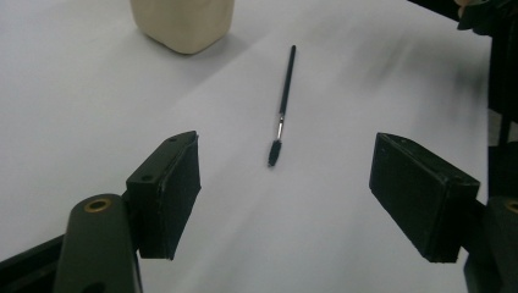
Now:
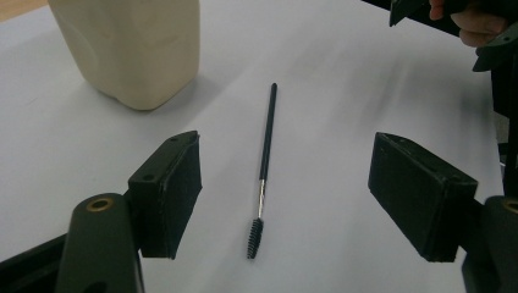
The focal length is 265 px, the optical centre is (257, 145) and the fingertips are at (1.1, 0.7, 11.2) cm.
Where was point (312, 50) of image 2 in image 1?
[327, 23]
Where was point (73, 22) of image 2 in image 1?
out of view
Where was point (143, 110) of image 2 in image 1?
[185, 54]
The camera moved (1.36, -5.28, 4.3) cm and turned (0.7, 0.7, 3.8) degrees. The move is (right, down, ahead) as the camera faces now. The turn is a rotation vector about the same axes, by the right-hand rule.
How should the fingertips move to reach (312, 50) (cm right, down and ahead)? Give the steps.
Same point in image 1: (327, 23)
Lens distortion: small
Without the rotation = (327, 23) rotated by (-0.7, -0.7, -3.8) degrees = (315, 23)
Disparity in y = 23 - 50 = -27 px
Pixels from centre = 23 - 145 = -122 px
Depth = (focal length * move down - pixels from centre * move ahead) / disparity = (265 * (-5.28) - (-122) * 4.3) / (-27) = (-1399.2 - (-524.6)) / (-27) = -874.6 / (-27) = 32.4 cm
Right of the camera = (x - centre x) * depth / focal length = (312 - 257) * 32.4 / 265 = 6.7 cm
Down from the camera = (y - centre y) * depth / focal length = (50 - 145) * 32.4 / 265 = -11.6 cm
From the fingertips = (right, down, depth) - fingertips = (6.7, -11.6, 32.4) - (1.1, 0.7, 11.2) = (5.6, -12.3, 21.2) cm
Between the fingers? no
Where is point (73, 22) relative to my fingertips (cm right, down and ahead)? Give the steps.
Same point in image 1: out of view, so can't triangulate
Depth by eye: about 17.1 cm
Right of the camera: about -12.0 cm
Down from the camera: about -8.1 cm
From the fingertips = (right, down, depth) - fingertips = (-12.0, -8.1, 17.1) - (1.1, 0.7, 11.2) = (-13.1, -8.8, 5.9) cm
Between the fingers? no
